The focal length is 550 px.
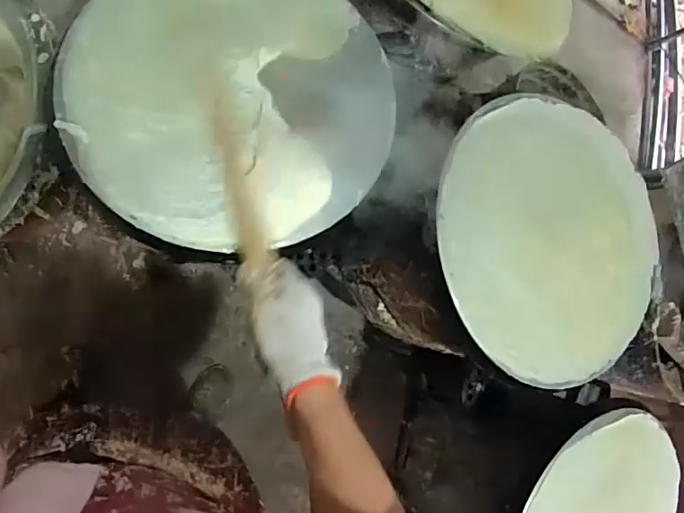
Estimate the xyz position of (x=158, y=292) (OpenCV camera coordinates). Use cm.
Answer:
(-43.4, 8.0, 125.9)

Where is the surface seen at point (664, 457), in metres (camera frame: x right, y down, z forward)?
(0.551, 0.275, 0.753)

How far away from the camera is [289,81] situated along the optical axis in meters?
0.614

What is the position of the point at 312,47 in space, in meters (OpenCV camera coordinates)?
(-0.022, -0.250, 0.630)

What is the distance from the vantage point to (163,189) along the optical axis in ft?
1.843

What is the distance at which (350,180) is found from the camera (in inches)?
24.79

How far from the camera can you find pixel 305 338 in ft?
1.654

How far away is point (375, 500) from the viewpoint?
0.440 meters

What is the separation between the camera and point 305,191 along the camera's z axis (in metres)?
0.596

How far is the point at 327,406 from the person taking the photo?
0.477 meters

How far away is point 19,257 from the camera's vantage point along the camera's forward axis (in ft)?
3.775

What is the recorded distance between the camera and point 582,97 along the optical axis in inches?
50.45
